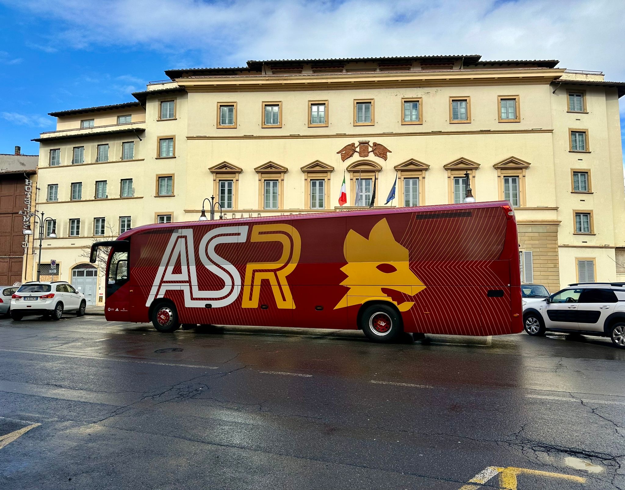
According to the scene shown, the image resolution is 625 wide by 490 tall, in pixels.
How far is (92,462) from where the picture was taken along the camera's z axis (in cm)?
424

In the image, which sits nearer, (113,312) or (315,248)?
(315,248)

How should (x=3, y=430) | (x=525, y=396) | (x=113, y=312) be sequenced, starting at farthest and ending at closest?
(x=113, y=312), (x=525, y=396), (x=3, y=430)

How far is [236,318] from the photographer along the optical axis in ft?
46.0

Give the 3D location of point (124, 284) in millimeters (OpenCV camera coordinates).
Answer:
(-6536, 1367, 15781)

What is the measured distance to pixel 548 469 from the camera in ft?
13.3

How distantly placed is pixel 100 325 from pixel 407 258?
1301 cm

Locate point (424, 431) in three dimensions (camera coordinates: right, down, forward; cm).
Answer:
(126, 209, 506)

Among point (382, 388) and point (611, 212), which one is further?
point (611, 212)

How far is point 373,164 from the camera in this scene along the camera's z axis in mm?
29938

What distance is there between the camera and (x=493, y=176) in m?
29.3

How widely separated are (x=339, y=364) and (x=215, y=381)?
8.66 ft

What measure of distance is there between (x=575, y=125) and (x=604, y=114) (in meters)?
2.21

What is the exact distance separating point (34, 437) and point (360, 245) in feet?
29.4

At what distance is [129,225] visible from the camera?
3378 centimetres

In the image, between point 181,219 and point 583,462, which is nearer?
point 583,462

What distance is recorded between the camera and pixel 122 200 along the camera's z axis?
34188 mm

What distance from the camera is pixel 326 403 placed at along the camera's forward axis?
622 centimetres

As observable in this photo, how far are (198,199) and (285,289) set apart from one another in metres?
19.9

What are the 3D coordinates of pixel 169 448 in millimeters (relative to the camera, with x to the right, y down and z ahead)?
(-1447, 2058, 4582)

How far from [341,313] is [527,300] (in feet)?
25.2

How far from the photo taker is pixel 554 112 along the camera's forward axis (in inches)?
1183

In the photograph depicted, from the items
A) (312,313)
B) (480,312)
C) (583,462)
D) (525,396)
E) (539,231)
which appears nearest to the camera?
(583,462)
